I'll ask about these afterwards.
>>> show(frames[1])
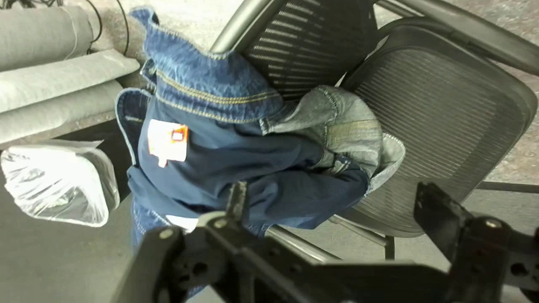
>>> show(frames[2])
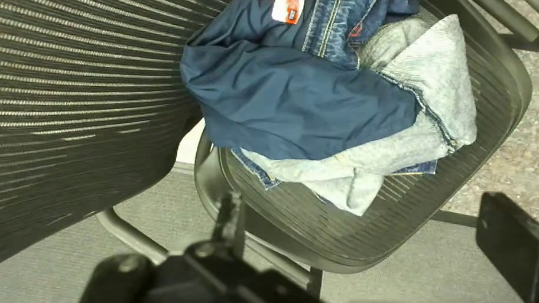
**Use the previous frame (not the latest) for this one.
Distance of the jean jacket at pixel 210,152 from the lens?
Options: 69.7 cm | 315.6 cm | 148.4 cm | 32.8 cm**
32.8 cm

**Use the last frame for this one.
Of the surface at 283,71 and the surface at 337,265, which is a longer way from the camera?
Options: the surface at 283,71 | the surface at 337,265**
the surface at 337,265

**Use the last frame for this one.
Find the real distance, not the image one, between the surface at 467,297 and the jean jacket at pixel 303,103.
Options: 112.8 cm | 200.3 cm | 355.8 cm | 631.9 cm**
112.8 cm

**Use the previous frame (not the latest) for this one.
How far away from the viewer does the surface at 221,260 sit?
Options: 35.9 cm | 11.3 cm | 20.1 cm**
11.3 cm

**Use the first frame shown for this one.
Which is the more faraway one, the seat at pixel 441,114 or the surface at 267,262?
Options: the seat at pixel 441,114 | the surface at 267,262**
the seat at pixel 441,114

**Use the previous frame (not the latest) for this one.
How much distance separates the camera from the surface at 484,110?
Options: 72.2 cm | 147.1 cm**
72.2 cm

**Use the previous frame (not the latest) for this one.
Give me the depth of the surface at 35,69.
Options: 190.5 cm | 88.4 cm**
88.4 cm

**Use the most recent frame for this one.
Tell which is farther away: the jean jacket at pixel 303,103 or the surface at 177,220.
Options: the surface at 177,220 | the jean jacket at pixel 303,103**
the surface at 177,220

